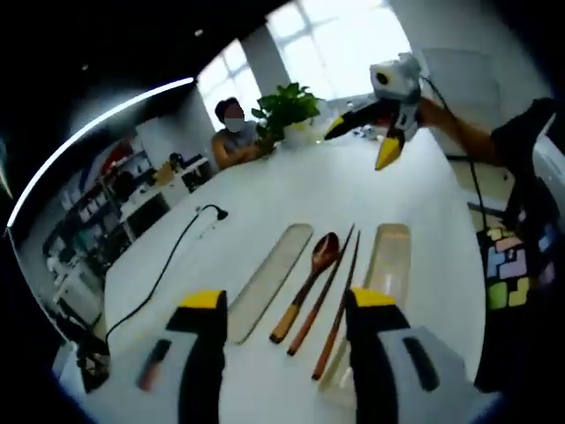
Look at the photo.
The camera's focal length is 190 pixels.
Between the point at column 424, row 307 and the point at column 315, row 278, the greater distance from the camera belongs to the point at column 315, row 278.
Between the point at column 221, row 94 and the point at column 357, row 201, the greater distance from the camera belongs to the point at column 221, row 94.
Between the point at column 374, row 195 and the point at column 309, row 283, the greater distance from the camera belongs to the point at column 374, row 195.
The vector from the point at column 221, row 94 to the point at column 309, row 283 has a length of 397 cm.
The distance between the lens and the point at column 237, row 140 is 129 cm.
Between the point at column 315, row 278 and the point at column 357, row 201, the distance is 20 cm.
